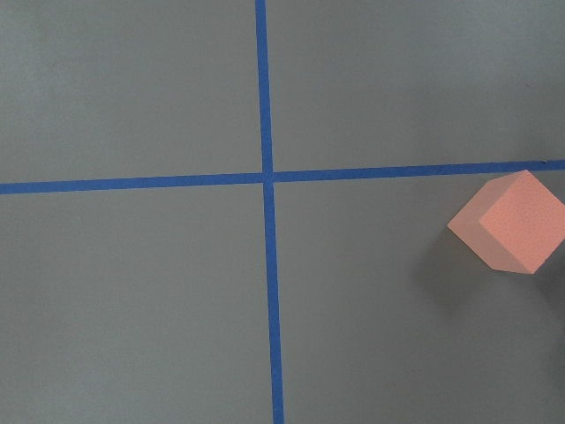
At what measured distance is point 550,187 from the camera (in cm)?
39.3

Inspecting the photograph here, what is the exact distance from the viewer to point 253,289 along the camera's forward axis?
0.383 metres

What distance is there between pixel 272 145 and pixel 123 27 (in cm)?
18.4

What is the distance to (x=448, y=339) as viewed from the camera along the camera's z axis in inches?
15.08

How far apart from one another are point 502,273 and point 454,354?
0.089 m

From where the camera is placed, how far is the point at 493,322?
38.5 cm

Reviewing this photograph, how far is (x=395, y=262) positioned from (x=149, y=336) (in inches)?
9.39

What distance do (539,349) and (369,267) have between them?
0.584ft

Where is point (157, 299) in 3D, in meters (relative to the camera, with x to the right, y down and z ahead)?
(-0.116, 0.080, 0.381)

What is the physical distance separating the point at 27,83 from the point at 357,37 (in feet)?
1.048

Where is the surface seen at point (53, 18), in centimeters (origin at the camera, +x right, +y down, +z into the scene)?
(-22.2, -18.8, 39.4)

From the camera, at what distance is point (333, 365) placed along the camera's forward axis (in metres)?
0.380

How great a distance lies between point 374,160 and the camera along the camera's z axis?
1.284 ft

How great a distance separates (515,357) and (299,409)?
20.7cm

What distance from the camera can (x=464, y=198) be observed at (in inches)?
15.40

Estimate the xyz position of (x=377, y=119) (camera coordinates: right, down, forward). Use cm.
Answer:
(9.1, -9.0, 39.4)

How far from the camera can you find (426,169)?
39.2cm

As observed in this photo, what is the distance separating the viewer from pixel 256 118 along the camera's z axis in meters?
0.392
